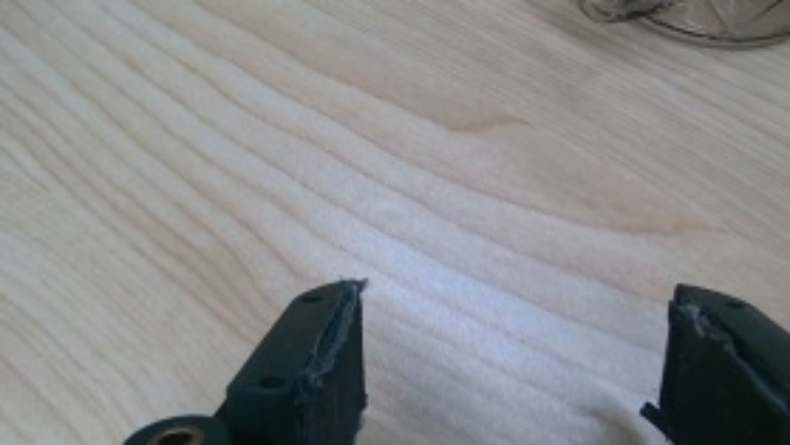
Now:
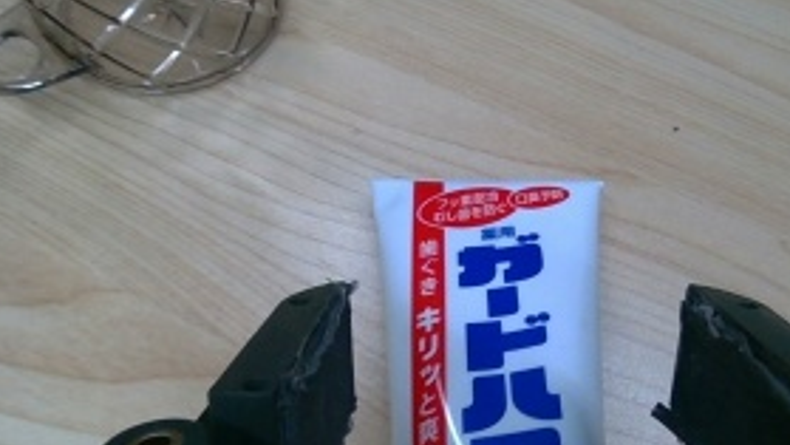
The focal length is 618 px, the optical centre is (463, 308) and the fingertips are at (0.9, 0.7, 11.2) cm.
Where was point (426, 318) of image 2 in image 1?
out of view
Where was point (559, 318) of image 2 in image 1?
out of view
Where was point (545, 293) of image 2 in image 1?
out of view
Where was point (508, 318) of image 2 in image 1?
out of view
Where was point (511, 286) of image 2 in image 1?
out of view
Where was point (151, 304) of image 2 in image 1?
[767, 251]
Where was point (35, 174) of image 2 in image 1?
[605, 105]
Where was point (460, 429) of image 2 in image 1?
out of view
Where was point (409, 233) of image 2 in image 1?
out of view
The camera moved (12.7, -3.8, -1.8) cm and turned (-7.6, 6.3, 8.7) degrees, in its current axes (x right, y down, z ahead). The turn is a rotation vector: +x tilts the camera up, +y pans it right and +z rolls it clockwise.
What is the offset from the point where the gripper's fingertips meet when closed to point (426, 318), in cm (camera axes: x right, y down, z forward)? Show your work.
Same point in image 1: out of view, so can't triangulate
Depth ≈ 13.2 cm
Right of the camera = (x - centre x) · depth / focal length = (426 - 463) · 13.2 / 618 = -0.8 cm
Down from the camera = (y - centre y) · depth / focal length = (318 - 308) · 13.2 / 618 = 0.2 cm
From the fingertips = (right, down, depth) - fingertips = (-0.8, 0.2, 13.2) - (0.9, 0.7, 11.2) = (-1.7, -0.5, 2.0) cm
Is that point where the fingertips would close? no
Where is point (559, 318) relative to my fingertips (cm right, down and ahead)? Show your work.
Same point in image 1: out of view, so can't triangulate
Depth ≈ 13.2 cm
Right of the camera = (x - centre x) · depth / focal length = (559 - 463) · 13.2 / 618 = 2.1 cm
Down from the camera = (y - centre y) · depth / focal length = (318 - 308) · 13.2 / 618 = 0.2 cm
From the fingertips = (right, down, depth) - fingertips = (2.1, 0.2, 13.2) - (0.9, 0.7, 11.2) = (1.2, -0.5, 2.0) cm
Is that point where the fingertips would close? no
